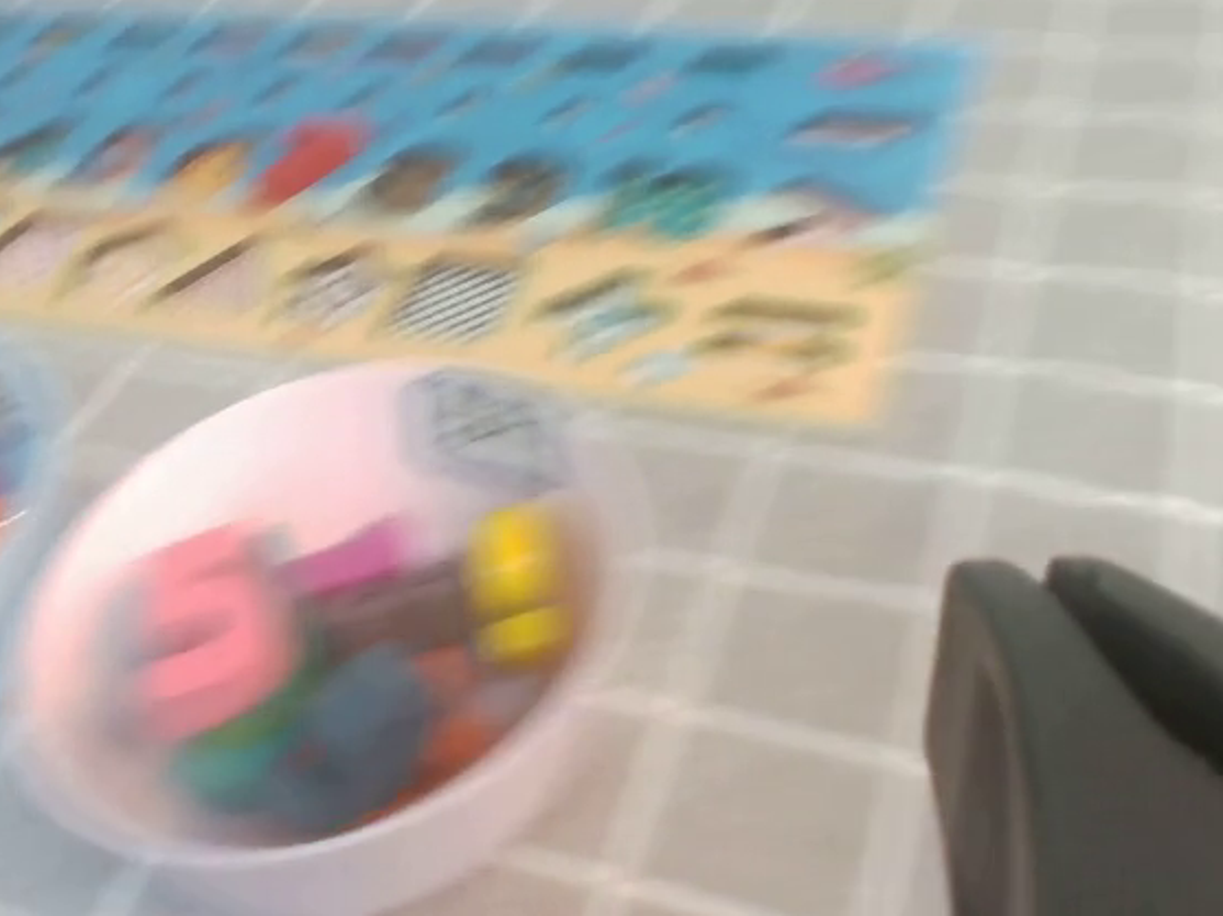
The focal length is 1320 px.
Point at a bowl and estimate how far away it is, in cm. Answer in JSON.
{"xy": [330, 453], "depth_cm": 31.5}
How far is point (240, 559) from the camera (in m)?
0.260
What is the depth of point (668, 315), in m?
0.372
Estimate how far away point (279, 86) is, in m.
0.504
